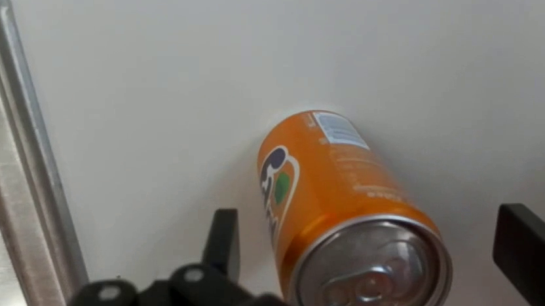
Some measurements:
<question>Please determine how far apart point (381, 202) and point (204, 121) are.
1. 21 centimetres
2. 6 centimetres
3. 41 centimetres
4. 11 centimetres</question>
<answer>4</answer>
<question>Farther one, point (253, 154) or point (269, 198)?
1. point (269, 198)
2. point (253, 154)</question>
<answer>2</answer>
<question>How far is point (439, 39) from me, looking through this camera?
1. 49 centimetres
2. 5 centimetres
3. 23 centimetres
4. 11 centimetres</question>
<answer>3</answer>
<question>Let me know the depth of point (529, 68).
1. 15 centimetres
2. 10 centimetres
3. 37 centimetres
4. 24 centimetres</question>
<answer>4</answer>
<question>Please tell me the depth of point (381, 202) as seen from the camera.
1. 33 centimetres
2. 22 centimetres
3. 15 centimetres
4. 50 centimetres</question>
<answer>3</answer>
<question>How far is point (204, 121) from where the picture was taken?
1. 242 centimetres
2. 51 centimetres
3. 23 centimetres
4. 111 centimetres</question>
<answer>3</answer>
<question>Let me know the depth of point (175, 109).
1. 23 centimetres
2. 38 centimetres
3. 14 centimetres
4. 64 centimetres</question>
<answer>1</answer>
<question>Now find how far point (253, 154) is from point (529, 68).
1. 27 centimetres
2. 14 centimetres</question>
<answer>2</answer>
